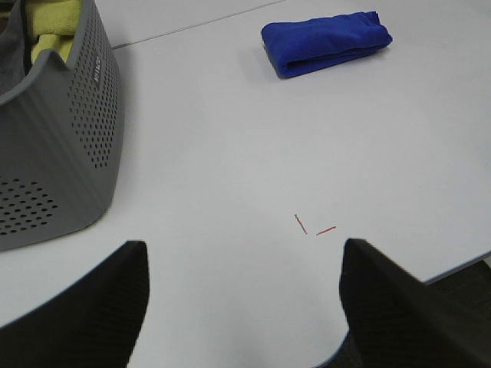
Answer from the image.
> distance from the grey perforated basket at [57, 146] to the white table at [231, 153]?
21.3 centimetres.
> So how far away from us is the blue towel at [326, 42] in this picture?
55.8 centimetres.
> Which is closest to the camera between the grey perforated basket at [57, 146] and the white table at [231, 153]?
The grey perforated basket.
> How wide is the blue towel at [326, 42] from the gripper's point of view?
7.3 centimetres.
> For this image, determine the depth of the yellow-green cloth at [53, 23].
46.2 centimetres.
